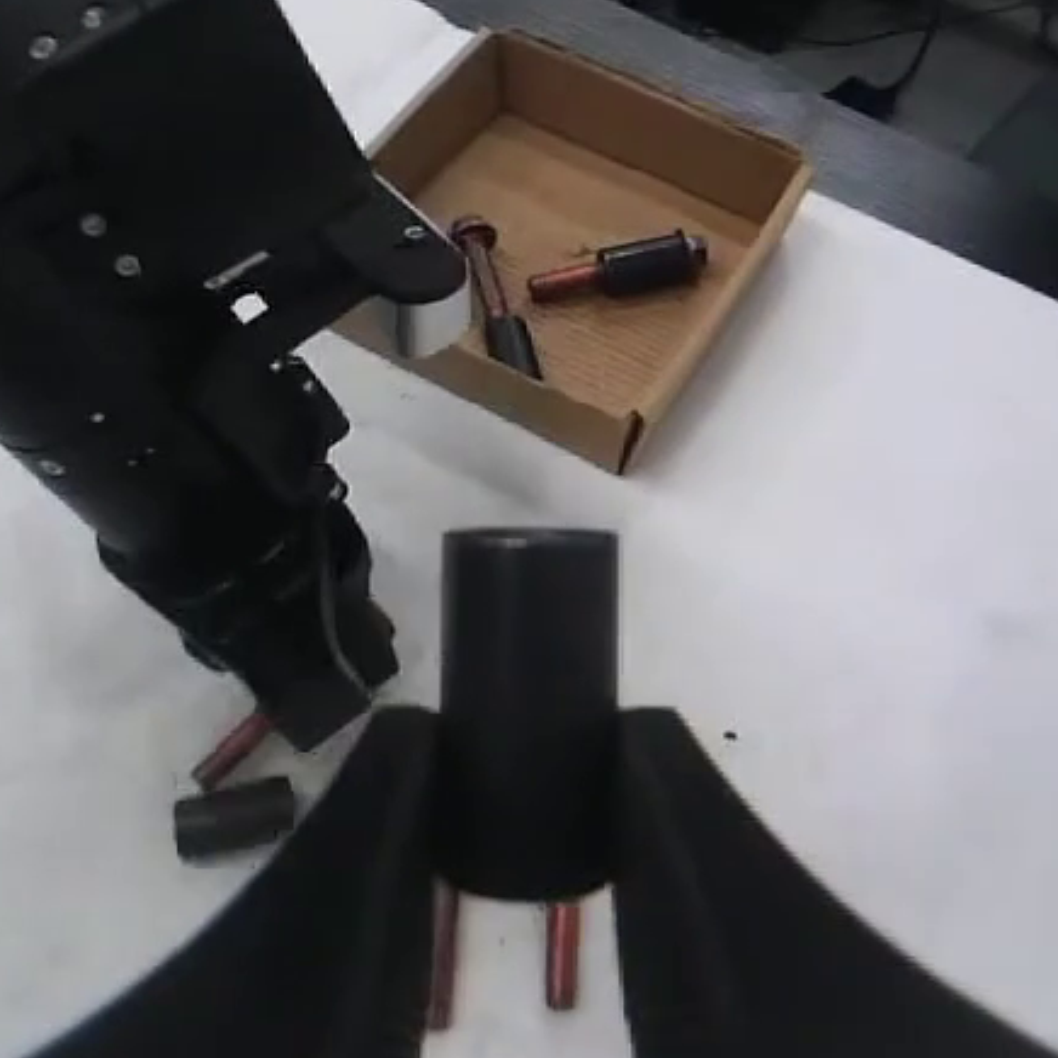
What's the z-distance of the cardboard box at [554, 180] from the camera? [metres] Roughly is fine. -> 0.52
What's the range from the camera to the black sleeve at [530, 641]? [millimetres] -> 113
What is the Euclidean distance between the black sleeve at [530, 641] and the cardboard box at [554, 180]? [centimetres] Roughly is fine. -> 43
